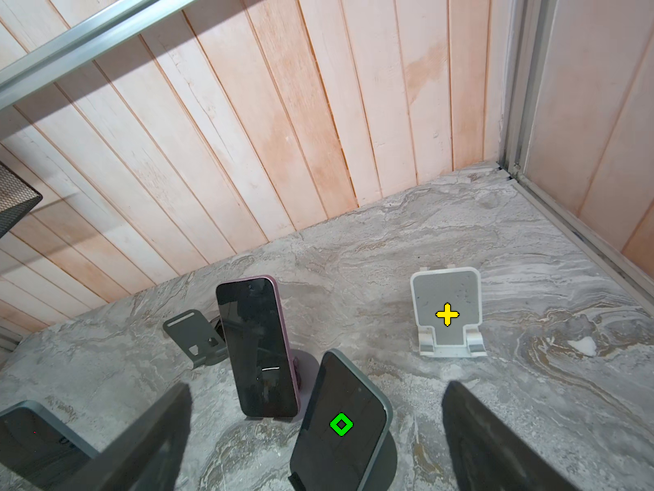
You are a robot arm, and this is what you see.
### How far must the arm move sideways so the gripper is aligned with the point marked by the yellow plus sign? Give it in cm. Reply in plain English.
Best guess: 14.5 centimetres to the right.

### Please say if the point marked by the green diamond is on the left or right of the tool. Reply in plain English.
Looks like right.

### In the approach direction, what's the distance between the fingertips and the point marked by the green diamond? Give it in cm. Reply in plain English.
7.7 centimetres from the fingertips.

